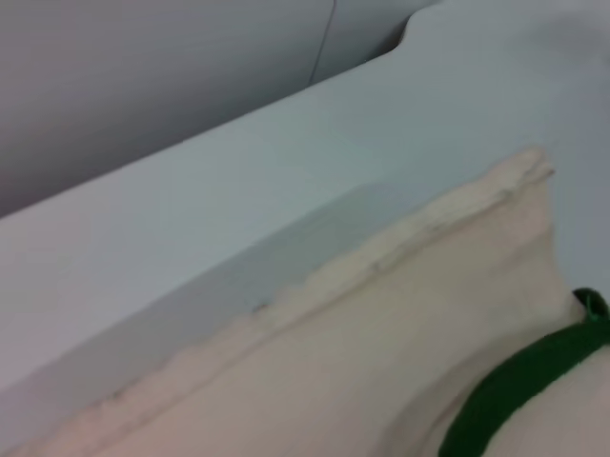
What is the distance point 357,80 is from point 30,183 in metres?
0.198

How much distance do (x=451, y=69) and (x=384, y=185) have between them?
4.82 inches

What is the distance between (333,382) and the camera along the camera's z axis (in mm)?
249

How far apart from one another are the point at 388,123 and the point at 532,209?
96 millimetres

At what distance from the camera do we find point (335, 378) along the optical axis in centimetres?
25.0

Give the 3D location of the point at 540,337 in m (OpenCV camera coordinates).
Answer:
(0.119, 0.052, 0.287)

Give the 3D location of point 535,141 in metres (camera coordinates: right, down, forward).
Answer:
(0.149, -0.056, 0.368)

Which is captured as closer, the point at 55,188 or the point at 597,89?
the point at 55,188

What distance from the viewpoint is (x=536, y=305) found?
0.975ft

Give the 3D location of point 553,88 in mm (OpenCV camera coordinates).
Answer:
(176, -99, 406)

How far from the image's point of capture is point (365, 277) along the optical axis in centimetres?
28.0

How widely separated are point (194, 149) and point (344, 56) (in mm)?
144

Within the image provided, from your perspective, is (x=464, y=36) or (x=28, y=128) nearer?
(x=28, y=128)

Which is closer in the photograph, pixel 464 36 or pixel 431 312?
pixel 431 312

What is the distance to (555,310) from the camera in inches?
11.74

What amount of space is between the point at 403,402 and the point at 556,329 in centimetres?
9.6

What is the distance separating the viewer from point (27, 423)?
0.700 feet

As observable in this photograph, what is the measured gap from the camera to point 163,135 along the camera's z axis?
0.330 meters

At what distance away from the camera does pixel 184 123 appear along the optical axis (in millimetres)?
334

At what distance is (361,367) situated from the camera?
0.256m

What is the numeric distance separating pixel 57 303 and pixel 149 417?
6.2 cm
